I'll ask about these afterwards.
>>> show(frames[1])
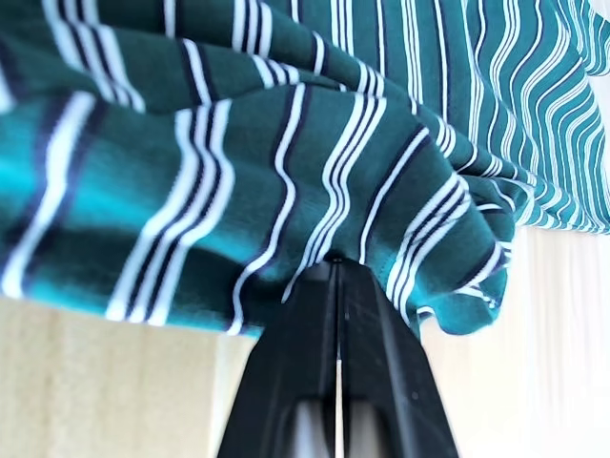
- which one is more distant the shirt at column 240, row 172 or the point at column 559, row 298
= point at column 559, row 298
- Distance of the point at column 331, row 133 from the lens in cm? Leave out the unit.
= 8.6
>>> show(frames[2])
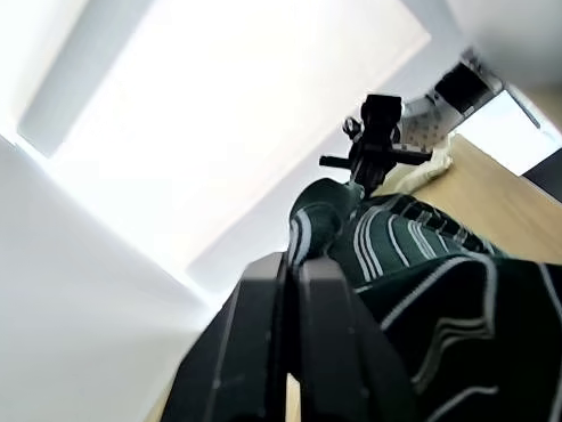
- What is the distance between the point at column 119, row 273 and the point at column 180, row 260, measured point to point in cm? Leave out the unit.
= 17.7
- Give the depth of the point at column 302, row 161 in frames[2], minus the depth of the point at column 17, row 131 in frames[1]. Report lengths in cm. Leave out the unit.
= 87.9
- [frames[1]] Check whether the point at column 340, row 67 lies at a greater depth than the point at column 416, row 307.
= nope
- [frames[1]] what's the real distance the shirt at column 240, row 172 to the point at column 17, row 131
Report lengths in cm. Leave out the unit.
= 4.7
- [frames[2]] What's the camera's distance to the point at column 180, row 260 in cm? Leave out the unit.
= 109.6
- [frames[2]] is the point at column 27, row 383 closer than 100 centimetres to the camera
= yep
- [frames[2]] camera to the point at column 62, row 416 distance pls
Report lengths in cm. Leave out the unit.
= 72.6
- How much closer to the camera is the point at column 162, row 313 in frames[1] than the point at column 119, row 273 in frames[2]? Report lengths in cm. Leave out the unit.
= 94.4
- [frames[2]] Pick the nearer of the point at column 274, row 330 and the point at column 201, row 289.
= point at column 274, row 330
